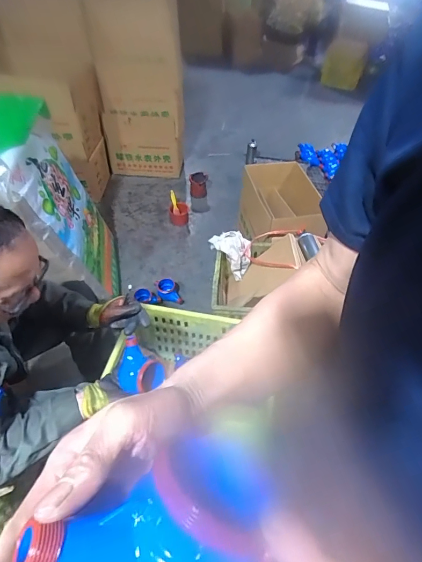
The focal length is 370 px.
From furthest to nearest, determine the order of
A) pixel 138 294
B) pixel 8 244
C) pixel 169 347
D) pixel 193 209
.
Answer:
pixel 193 209 > pixel 138 294 > pixel 169 347 > pixel 8 244

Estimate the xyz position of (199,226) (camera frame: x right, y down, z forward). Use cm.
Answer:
(-5.8, -29.0, 190.7)

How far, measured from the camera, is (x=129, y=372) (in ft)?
2.702

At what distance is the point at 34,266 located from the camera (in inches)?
25.08

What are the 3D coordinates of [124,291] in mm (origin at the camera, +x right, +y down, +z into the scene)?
(-379, 41, 1670)

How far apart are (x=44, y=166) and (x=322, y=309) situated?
1.200 m

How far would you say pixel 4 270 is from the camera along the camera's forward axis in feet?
1.924

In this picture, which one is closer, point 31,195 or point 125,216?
point 31,195

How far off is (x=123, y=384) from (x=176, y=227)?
117.5 centimetres

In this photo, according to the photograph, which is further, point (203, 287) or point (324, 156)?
point (324, 156)

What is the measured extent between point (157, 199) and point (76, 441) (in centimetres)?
186.9

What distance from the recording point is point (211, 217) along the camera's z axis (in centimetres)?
201.4

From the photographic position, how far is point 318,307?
34.4 cm

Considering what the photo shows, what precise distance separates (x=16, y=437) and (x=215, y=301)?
681 millimetres

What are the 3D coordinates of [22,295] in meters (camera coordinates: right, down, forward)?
(-0.317, 0.023, 0.649)

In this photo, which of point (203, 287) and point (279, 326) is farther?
point (203, 287)

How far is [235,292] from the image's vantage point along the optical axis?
1479mm

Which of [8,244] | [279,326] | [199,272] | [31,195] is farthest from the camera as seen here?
[199,272]

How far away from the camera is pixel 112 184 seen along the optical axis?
78.24 inches

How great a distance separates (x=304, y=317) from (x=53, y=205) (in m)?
1.111

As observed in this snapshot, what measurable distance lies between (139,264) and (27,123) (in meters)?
0.748

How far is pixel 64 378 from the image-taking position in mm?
1443

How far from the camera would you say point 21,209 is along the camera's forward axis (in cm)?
108.6
